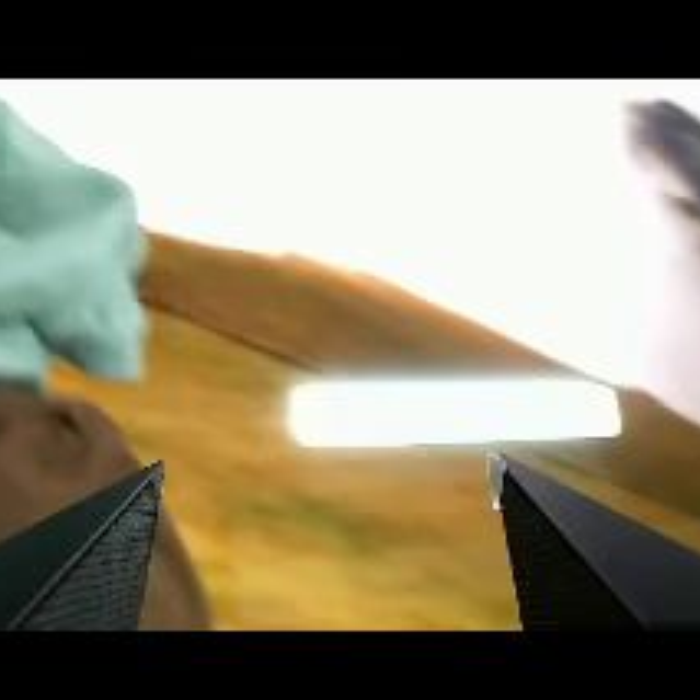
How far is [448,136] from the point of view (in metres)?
0.49

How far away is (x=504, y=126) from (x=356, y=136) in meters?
0.10

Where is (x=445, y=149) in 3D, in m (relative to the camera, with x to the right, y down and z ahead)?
(0.058, -0.122, 0.484)

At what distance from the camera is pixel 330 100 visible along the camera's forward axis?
47.2cm

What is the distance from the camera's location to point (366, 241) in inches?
18.07

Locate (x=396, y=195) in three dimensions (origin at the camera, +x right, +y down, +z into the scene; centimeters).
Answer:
(2.7, -9.1, 47.0)

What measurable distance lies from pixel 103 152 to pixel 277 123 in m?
0.10

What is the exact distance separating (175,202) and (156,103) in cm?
5.9

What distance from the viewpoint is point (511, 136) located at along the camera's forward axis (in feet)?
1.63

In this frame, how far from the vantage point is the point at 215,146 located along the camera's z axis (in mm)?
448

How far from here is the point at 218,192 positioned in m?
0.44

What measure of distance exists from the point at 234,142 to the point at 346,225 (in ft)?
0.26

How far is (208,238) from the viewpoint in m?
0.44

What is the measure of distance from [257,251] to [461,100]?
0.539 ft

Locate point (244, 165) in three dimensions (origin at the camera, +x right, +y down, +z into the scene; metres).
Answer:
(-0.060, -0.105, 0.450)

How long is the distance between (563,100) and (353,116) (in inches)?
5.57

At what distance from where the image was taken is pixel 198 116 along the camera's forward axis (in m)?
0.45

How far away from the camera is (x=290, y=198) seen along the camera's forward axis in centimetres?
45.3
